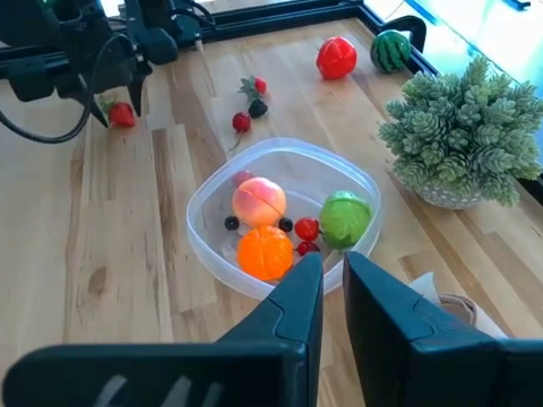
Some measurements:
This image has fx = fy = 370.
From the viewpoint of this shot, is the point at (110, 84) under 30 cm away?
No.
